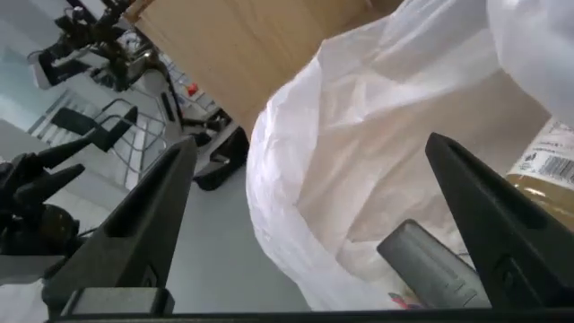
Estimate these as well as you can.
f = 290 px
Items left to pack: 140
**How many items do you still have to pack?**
140 items.

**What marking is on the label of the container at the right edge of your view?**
A black-and-white barcode.

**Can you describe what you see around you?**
My two dark gripper fingers reach over an open, whitish plastic bag that holds a dark grey object and a container with a label. Behind the bag is a light brown, wood-coloured surface. On the left there is black robotic equipment, a wire rack and a grey floor.

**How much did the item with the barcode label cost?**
I can't tell from the photo.

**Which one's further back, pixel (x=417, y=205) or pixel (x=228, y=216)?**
Pixel (x=228, y=216)

